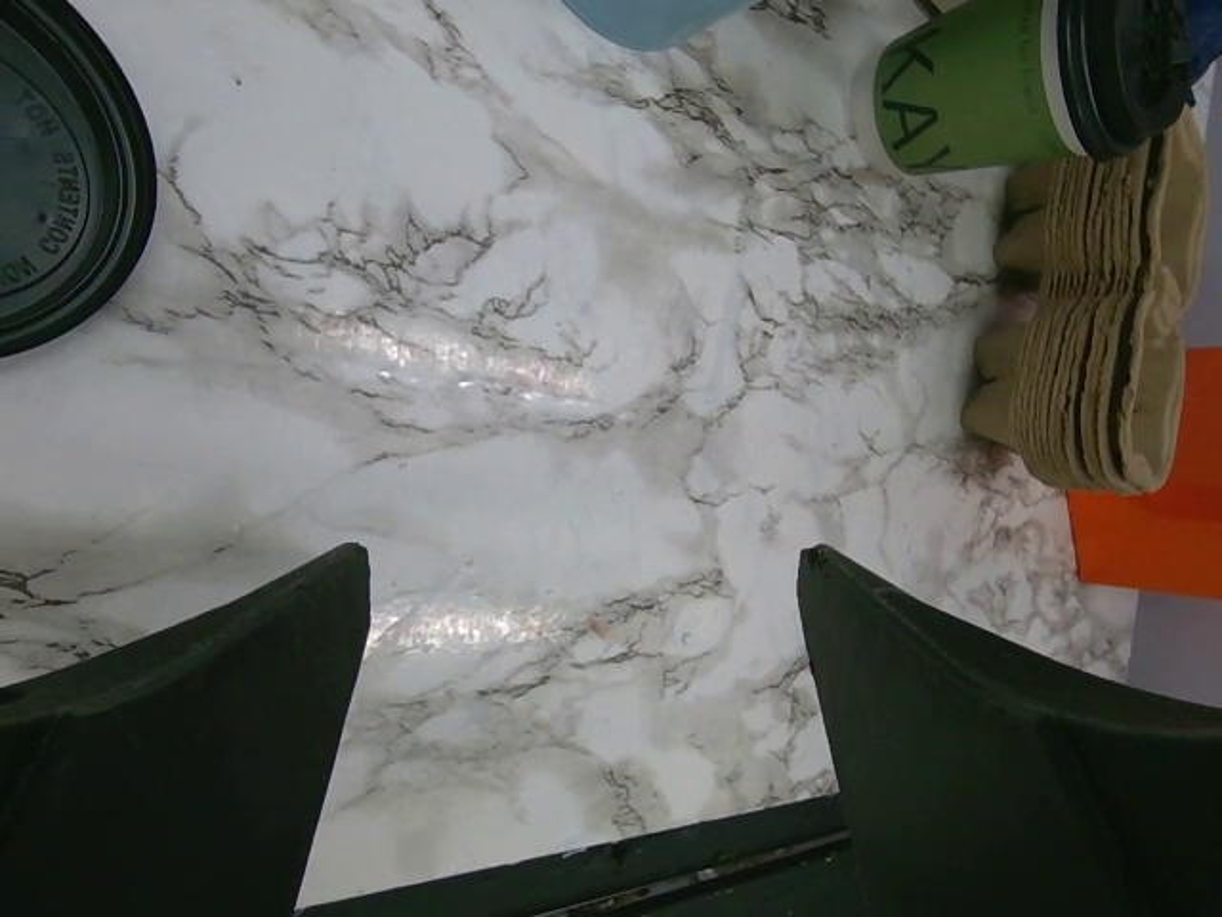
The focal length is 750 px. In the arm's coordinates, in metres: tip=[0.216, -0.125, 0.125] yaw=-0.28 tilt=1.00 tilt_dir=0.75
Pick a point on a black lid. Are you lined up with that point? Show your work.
Black lid: at (79, 167)
Where the gripper would land if it went straight down: (373, 508)
Error right in the picture ≈ -0.075 m
Error up in the picture ≈ 0.090 m
Picture right, in the arm's axes = (cos(yaw), sin(yaw)) = (cos(-0.28), sin(-0.28)) = (0.961, -0.276)
Picture up, in the arm's axes = (-sin(yaw), cos(yaw)) = (0.276, 0.961)
Move = error right × picture right + error up × picture up = -0.075 × (0.961, -0.276) + 0.090 × (0.276, 0.961) = (-0.047, 0.107) m
Goal = tip + move = (0.216, -0.125) + (-0.047, 0.107) = (0.169, -0.018) m
Length of the move = √((-0.047)² + 0.107²) = 0.117 m
Lined up (within 0.02 m)? 0.117 ≥ 0.02, so no
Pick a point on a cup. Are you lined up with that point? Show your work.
Cup: at (1003, 81)
Where the gripper would land if it went straight down: (373, 508)
Error right in the picture ≈ 0.234 m
Error up in the picture ≈ 0.167 m
Picture right, in the arm's axes = (cos(yaw), sin(yaw)) = (cos(-0.28), sin(-0.28)) = (0.961, -0.276)
Picture up, in the arm's axes = (-sin(yaw), cos(yaw)) = (0.276, 0.961)
Move = error right × picture right + error up × picture up = 0.234 × (0.961, -0.276) + 0.167 × (0.276, 0.961) = (0.271, 0.096) m
Goal = tip + move = (0.216, -0.125) + (0.271, 0.096) = (0.487, -0.029) m
Length of the move = √(0.271² + 0.096²) = 0.288 m
Lined up (within 0.02 m)? 0.288 ≥ 0.02, so no
